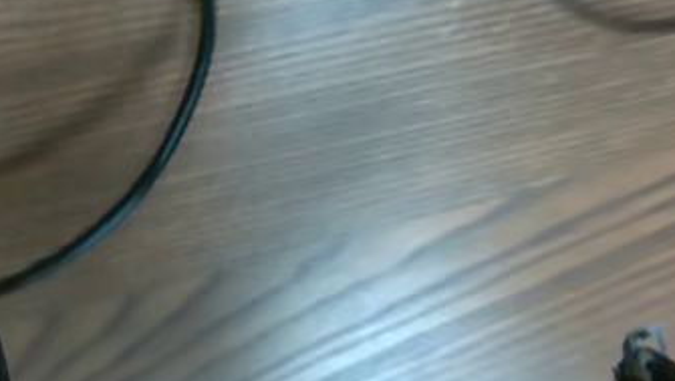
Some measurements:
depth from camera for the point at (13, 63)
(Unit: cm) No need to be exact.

Around 22 cm

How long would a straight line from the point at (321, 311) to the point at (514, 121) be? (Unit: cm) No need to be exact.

Around 11 cm

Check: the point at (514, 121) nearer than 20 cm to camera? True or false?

False

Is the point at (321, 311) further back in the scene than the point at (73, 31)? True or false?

True

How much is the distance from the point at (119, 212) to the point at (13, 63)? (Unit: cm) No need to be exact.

Around 6 cm

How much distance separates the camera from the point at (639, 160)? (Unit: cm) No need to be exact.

Around 26 cm

